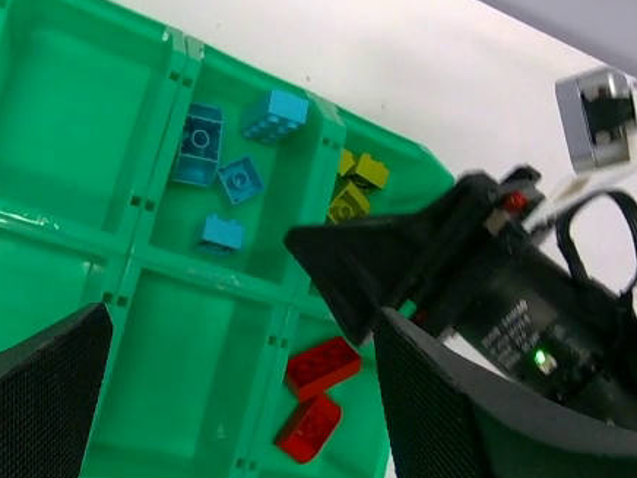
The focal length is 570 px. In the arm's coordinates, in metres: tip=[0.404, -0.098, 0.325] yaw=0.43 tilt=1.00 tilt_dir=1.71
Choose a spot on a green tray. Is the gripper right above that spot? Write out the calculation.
Green tray: pixel (67, 190)
Where the gripper would land: (105, 292)
Error right in the image ~ -0.020 m
Error up in the image ~ 0.075 m
Image right, in the arm's axes = (cos(yaw), sin(yaw)) = (cos(0.43), sin(0.43)) = (0.909, 0.417)
Image up, in the arm's axes = (-sin(yaw), cos(yaw)) = (-0.417, 0.909)
Move = error right * image right + error up * image up = -0.020 * (0.909, 0.417) + 0.075 * (-0.417, 0.909) = (-0.049, 0.060) m
Goal = tip + move = (0.404, -0.098) + (-0.049, 0.060) = (0.355, -0.038) m
Length of the move = sqrt((-0.049)**2 + 0.060**2) = 0.077 m
Lined up (within 0.02 m)? 0.077 >= 0.02, so no
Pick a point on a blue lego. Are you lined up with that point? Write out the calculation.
Blue lego: pixel (240, 177)
Where the gripper would land: (105, 292)
Error right in the image ~ 0.114 m
Error up in the image ~ 0.094 m
Image right, in the arm's axes = (cos(yaw), sin(yaw)) = (cos(0.43), sin(0.43)) = (0.909, 0.417)
Image up, in the arm's axes = (-sin(yaw), cos(yaw)) = (-0.417, 0.909)
Move = error right * image right + error up * image up = 0.114 * (0.909, 0.417) + 0.094 * (-0.417, 0.909) = (0.064, 0.133) m
Goal = tip + move = (0.404, -0.098) + (0.064, 0.133) = (0.468, 0.035) m
Length of the move = sqrt(0.064**2 + 0.133**2) = 0.148 m
Lined up (within 0.02 m)? 0.148 >= 0.02, so no
